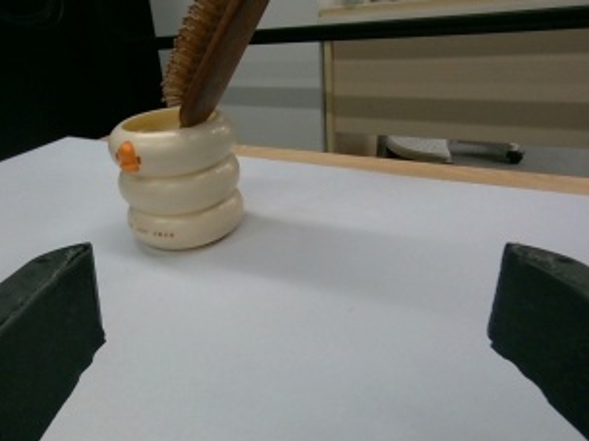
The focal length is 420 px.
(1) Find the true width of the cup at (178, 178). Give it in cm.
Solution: 9.7 cm.
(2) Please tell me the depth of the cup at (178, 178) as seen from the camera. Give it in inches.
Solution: 12.7 in.
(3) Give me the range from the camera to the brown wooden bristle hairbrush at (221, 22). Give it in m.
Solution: 0.267 m.
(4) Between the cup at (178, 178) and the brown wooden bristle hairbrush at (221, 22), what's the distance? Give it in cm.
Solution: 11.4 cm.
